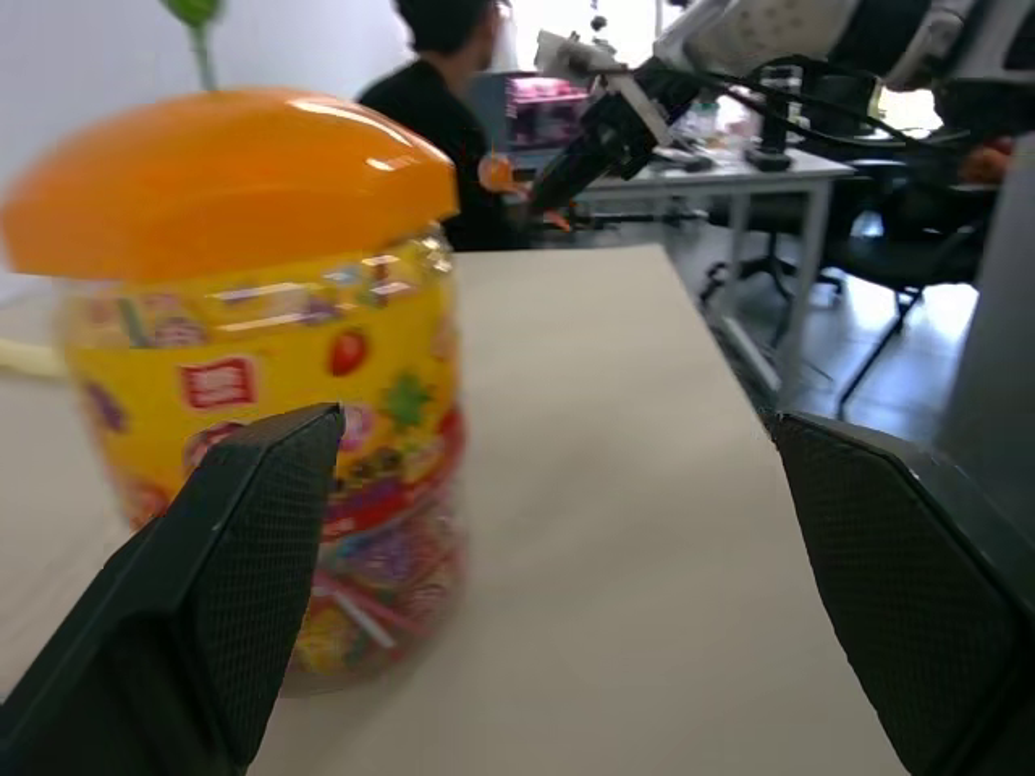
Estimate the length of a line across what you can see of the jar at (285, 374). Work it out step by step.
Real span ≈ 11.0 cm
Edges: (104, 457), (457, 296)
Span in pixels = √((457 - 104)² + (457 - 296)²) = 388 px
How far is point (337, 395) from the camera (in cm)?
16.8
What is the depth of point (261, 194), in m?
0.145
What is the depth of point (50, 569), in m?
0.305
